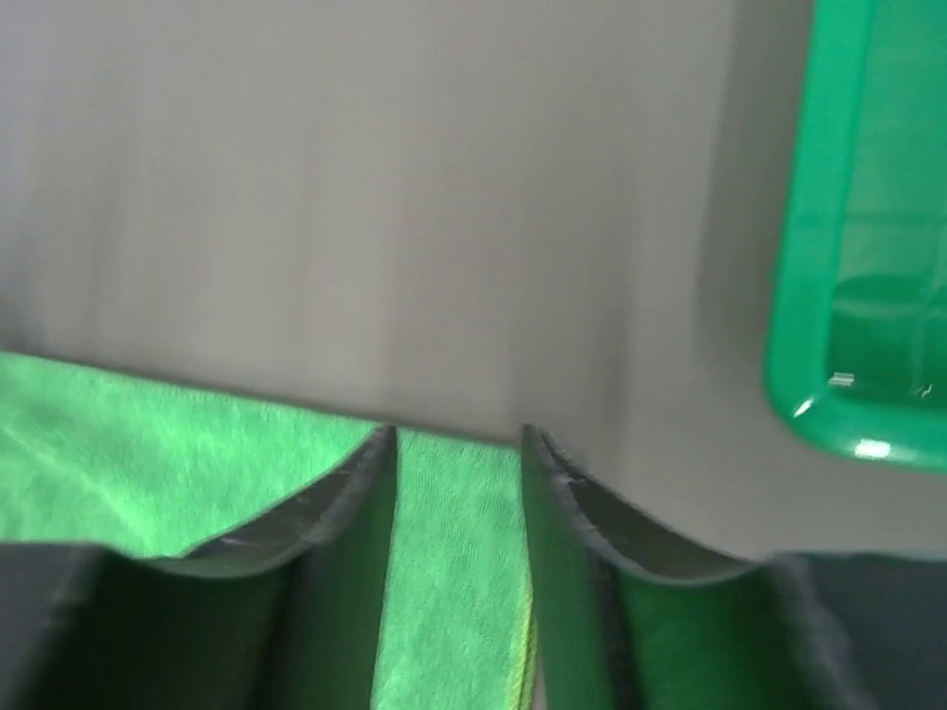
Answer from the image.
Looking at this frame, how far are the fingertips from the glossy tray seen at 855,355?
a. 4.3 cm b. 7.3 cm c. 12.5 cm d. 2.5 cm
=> c
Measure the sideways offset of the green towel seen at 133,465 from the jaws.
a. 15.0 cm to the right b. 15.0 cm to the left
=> b
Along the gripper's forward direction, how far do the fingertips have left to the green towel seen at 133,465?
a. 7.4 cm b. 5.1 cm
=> b
